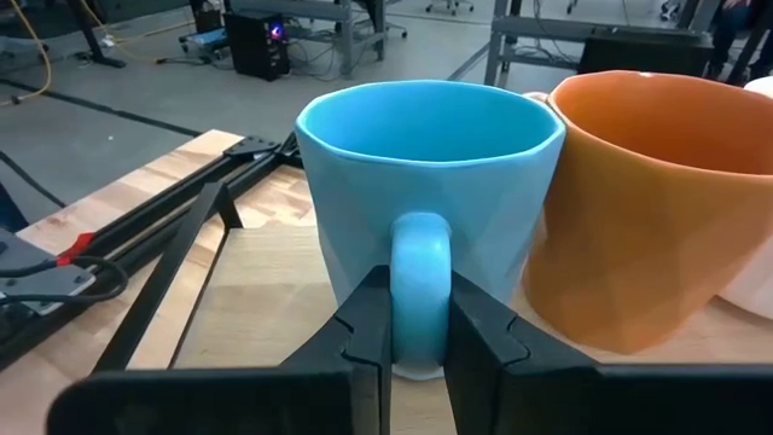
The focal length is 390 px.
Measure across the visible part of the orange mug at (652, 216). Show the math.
Actual size ~ 11.9 cm
Edge pixels: (634, 352), (672, 75)
Size in pixels = sqrt((672 - 634)**2 + (352 - 75)**2) = 280 px
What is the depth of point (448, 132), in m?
0.162
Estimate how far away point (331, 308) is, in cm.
19.4
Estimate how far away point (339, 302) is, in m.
0.134
